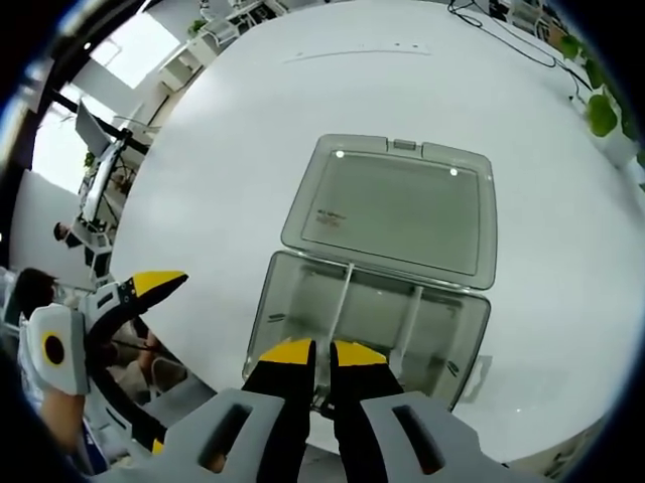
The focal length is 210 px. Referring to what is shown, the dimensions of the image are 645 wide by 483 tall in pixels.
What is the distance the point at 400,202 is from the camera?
157mm

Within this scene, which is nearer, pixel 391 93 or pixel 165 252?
pixel 391 93

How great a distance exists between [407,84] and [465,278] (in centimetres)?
25.5

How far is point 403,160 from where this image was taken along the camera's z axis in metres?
0.17

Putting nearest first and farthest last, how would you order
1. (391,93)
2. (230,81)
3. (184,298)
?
(391,93), (184,298), (230,81)

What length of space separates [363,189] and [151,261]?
1.209ft

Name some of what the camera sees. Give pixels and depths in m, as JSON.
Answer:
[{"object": "box", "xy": [264, 315], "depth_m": 0.152}]

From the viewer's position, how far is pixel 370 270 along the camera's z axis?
0.460 feet

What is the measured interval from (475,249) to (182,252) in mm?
340

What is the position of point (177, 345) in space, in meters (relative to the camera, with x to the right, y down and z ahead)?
(-0.210, 0.144, 0.230)

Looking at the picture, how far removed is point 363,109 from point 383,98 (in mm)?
34

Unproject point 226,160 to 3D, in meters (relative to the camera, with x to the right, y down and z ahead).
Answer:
(-0.142, -0.125, 0.271)

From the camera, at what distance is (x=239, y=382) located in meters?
0.19

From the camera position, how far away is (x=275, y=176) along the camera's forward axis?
232mm

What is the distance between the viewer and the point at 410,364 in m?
0.14

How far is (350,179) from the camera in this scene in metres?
0.17

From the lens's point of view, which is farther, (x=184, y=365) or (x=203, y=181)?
(x=203, y=181)

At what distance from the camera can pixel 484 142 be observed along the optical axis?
0.533ft
